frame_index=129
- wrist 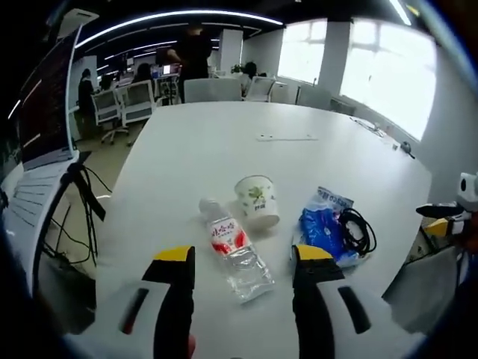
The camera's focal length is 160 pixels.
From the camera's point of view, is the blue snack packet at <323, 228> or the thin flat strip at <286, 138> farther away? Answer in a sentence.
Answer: Looking at the thin flat strip at <286, 138> and the blue snack packet at <323, 228>, the one further back is the thin flat strip.
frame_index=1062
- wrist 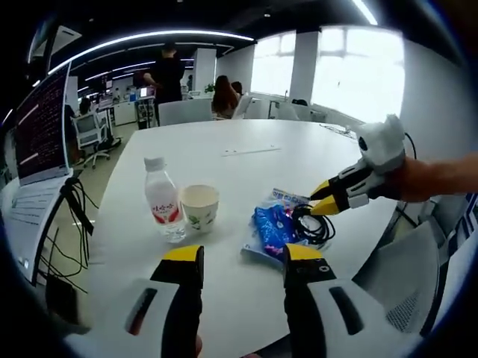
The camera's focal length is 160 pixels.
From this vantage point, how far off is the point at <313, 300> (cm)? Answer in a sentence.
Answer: From the lens, the point at <313, 300> is about 5 cm away.
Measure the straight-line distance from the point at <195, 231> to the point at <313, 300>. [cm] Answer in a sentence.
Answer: The Euclidean distance from the point at <195, 231> to the point at <313, 300> measures 29 cm.
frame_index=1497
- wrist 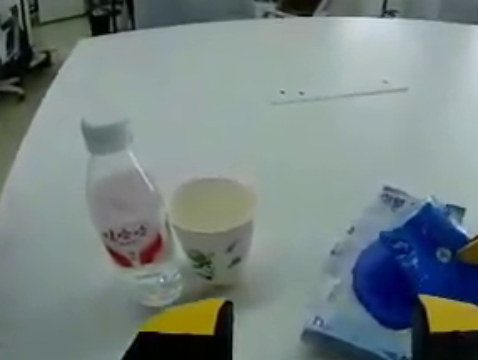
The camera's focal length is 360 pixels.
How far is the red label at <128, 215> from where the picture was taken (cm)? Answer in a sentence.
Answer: The estimated depth of the red label at <128, 215> from the camera is 23 cm.
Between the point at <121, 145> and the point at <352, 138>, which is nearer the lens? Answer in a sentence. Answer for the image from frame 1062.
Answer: Comparing the point at <352, 138> with the point at <121, 145>, the nearer to the camera is the point at <352, 138>.
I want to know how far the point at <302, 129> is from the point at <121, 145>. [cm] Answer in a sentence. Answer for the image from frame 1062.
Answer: Taking depth into account, the point at <302, 129> and the point at <121, 145> are 347 cm apart.
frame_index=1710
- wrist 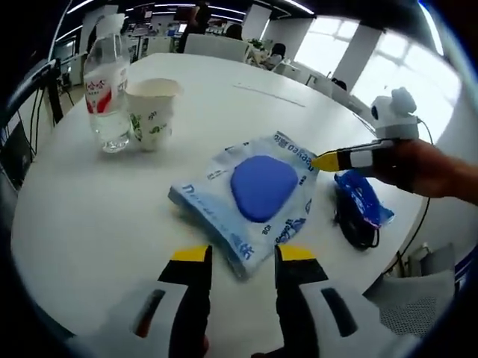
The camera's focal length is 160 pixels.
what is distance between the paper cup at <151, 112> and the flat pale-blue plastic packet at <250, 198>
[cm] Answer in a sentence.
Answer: The estimated distance from the flat pale-blue plastic packet at <250, 198> to the paper cup at <151, 112> is 14 cm.
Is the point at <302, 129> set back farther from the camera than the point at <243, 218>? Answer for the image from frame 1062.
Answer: Yes.
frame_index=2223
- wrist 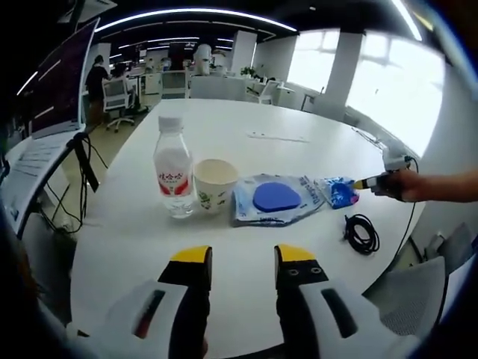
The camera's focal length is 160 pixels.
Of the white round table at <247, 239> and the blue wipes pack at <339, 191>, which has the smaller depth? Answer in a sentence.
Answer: When the white round table at <247, 239> and the blue wipes pack at <339, 191> are compared by distance to the camera, the closer is the white round table.
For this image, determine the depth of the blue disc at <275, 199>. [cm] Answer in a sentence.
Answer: In this image, the depth of the blue disc at <275, 199> is roughly 32 cm.
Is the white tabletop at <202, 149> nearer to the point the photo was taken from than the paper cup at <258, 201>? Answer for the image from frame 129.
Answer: No.
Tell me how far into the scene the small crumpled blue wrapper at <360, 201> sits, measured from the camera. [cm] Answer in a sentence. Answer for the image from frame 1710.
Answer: The camera is separated from the small crumpled blue wrapper at <360, 201> by 21 cm.
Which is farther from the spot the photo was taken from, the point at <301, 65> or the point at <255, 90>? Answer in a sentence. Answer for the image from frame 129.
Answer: Comparing the point at <255, 90> and the point at <301, 65>, the more distant object is the point at <301, 65>.
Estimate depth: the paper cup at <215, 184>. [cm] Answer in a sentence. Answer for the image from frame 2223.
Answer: Seen from the camera, the paper cup at <215, 184> lies at a depth of 23 cm.
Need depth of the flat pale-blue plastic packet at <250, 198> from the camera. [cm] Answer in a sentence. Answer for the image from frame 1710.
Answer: The picture puts the flat pale-blue plastic packet at <250, 198> at a depth of 17 cm.
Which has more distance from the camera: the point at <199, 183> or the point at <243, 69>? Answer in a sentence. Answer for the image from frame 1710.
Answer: Checking the point at <243, 69> against the point at <199, 183>, the farther from the camera turns out to be the point at <243, 69>.
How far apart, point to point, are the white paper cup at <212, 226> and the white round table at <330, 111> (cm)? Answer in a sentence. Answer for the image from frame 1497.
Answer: As the crow flies, the white paper cup at <212, 226> to the white round table at <330, 111> is 36 cm.
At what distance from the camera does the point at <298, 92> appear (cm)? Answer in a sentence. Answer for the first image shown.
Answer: The scene depth at the point at <298, 92> is 292 cm.
